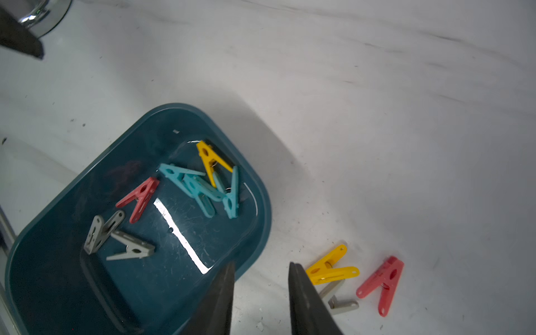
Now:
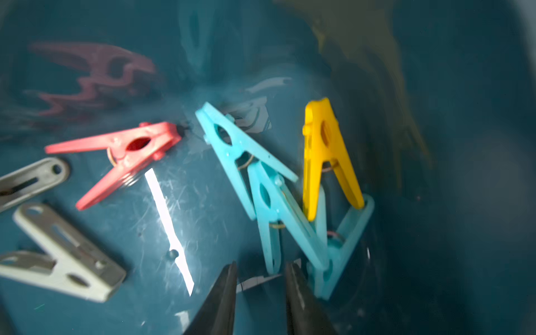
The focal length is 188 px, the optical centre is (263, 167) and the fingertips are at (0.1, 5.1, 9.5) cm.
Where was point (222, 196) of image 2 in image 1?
[181, 196]
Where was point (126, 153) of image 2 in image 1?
[140, 194]
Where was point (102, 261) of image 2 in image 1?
[143, 244]
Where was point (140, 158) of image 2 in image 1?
[145, 193]
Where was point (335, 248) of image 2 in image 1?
[228, 193]
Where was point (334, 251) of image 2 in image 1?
[228, 194]
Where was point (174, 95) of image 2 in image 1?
[151, 166]
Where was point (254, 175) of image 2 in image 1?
[185, 180]
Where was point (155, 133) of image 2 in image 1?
[147, 182]
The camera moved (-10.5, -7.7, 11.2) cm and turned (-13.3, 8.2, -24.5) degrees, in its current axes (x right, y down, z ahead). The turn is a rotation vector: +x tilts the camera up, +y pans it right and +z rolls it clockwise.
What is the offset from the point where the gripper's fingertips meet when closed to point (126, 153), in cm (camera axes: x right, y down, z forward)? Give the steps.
In image 1: (140, 194)
Lens distortion: small, but non-square pixels can throw off triangulation
Depth by eye ≈ 8.8 cm
Right of the camera = (x - centre x) × depth / focal length = (126 - 263) × 8.8 / 188 = -6.4 cm
Down from the camera = (y - centre y) × depth / focal length = (153 - 167) × 8.8 / 188 = -0.7 cm
Offset = (right, down, depth) - fingertips = (-6.4, -0.7, 8.8) - (0.1, 5.1, 9.5) = (-6.5, -5.8, -0.7) cm
If I closed now, would that point be between the fingertips? no
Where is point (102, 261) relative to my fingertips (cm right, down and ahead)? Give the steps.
In image 1: (143, 244)
Lens distortion: small
Without the rotation = (143, 244) rotated by (13.3, -8.2, 24.5) degrees = (93, 138)
Disparity in y = 138 - 261 = -123 px
Pixels from centre = 138 - 167 = -29 px
Depth = (focal length × move down - pixels from centre × move ahead) / disparity = (188 × (-7.7) - (-29) × 11.2) / (-123) = (-1447.6 - (-324.8)) / (-123) = -1122.8 / (-123) = 9.1 cm
Right of the camera ≈ -7.8 cm
Down from the camera ≈ 4.3 cm
Offset = (right, down, depth) - fingertips = (-7.8, 4.3, 9.1) - (0.1, 5.1, 9.5) = (-7.9, -0.8, -0.4) cm
If I closed now, would that point be between the fingertips? no
